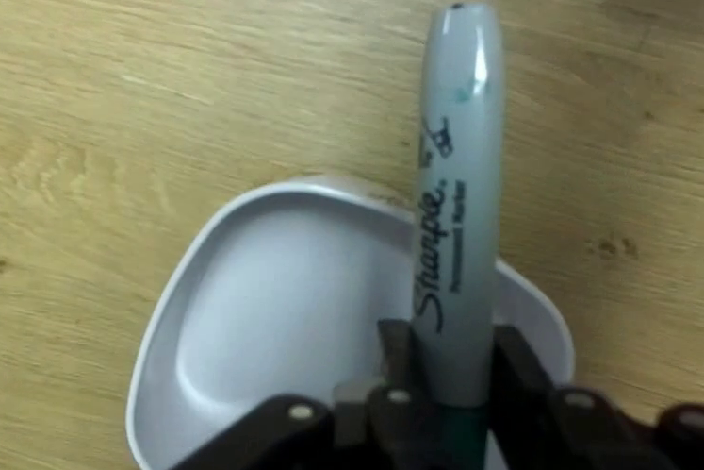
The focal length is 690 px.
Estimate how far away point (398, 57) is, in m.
0.311
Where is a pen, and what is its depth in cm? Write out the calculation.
Location: (461, 135)
Opposite edges: (415, 239), (497, 242)
Size in the image = √((497 − 415)² + (242 − 239)²) = 82 px
Real size ≈ 1.8 cm
Depth = focal length × real size / size in the image = 690 × 1.8 / 82 = 15.1 cm
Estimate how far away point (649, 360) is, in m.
0.365
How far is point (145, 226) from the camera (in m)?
0.345
